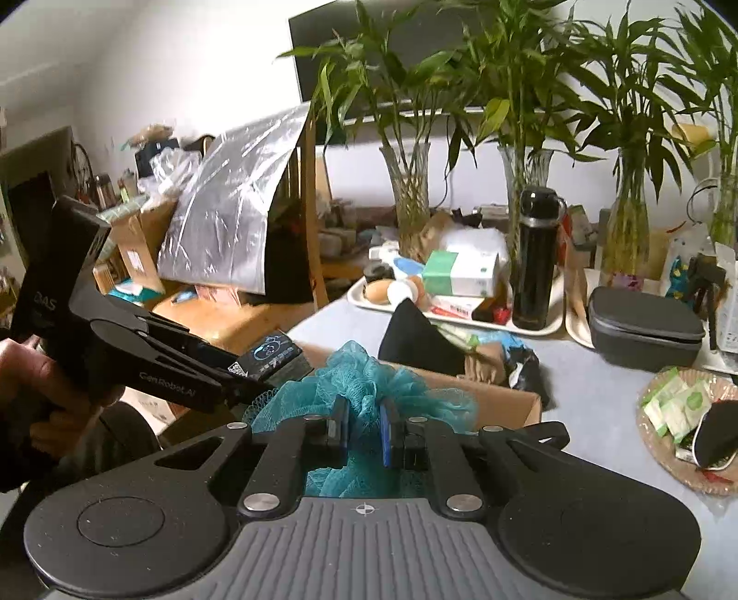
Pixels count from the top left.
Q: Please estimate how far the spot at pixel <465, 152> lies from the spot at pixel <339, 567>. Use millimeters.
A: ~1267 mm
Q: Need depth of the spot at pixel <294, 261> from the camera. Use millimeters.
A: ~913 mm
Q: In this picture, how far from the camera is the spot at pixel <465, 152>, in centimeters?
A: ~108.1 cm
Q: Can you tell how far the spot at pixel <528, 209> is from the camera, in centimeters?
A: ~45.1 cm
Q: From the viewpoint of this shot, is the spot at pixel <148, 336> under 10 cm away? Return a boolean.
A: false
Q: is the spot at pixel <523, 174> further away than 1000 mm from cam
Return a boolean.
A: false
